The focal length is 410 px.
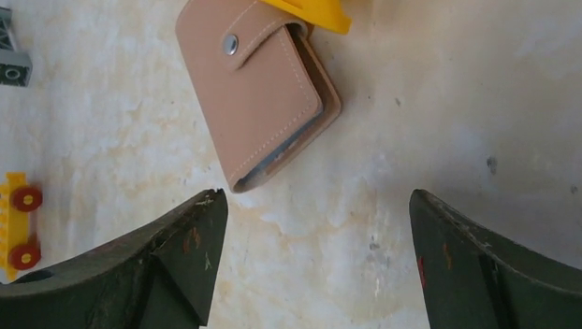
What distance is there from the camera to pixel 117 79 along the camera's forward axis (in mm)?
338

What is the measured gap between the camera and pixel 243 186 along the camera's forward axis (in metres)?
0.21

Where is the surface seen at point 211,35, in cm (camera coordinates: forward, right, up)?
(20.7, -4.0, 6.6)

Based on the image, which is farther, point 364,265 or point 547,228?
point 364,265

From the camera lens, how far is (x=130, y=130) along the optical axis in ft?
1.06

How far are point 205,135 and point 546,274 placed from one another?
21.0cm

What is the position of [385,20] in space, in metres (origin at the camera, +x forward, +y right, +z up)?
(0.162, 0.039, 0.060)

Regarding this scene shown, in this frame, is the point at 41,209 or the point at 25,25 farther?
the point at 25,25

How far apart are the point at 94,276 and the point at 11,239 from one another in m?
0.48

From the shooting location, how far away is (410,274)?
0.519 feet

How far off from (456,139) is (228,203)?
0.14 metres

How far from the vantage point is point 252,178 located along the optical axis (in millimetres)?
214

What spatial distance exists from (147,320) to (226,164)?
11.9 centimetres

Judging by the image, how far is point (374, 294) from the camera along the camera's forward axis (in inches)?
6.69

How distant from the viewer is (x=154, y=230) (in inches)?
4.13

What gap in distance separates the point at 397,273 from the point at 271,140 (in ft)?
0.25

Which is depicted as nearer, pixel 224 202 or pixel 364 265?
pixel 224 202

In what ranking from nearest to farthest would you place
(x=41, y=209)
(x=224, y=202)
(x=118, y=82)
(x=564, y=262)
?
(x=564, y=262) < (x=224, y=202) < (x=118, y=82) < (x=41, y=209)

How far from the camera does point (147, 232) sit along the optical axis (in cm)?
10.5

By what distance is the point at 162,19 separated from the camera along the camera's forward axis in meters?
0.29

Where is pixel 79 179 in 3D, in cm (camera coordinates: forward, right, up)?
(39.7, -19.8, -1.4)

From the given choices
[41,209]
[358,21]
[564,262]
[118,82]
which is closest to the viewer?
[564,262]

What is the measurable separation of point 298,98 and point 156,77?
164mm
